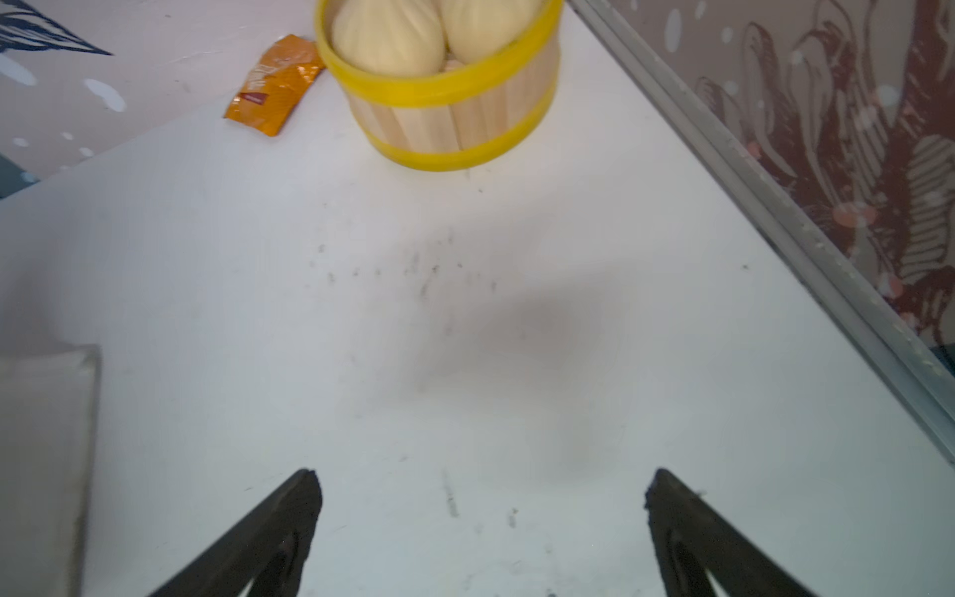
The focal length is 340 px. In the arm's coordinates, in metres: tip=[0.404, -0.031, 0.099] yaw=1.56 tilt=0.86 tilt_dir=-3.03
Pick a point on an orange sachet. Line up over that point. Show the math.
Orange sachet: pixel (274, 85)
Where the gripper would land: (502, 467)
Gap right in the image ≈ -0.188 m
Gap up in the image ≈ 0.272 m
Image right, in the arm's axes = (cos(yaw), sin(yaw)) = (cos(1.56), sin(1.56)) = (0.011, 1.000)
Image up, in the arm's axes = (-sin(yaw), cos(yaw)) = (-1.000, 0.011)
Move = gap right × image right + gap up × image up = -0.188 × (0.011, 1.000) + 0.272 × (-1.000, 0.011) = (-0.274, -0.185) m
Goal = tip + move = (0.404, -0.031) + (-0.274, -0.185) = (0.130, -0.216) m
Length of the move = √((-0.274)² + (-0.185)²) = 0.331 m
Lined up before the move (within 0.02 m)? 0.331 ≥ 0.02, so no
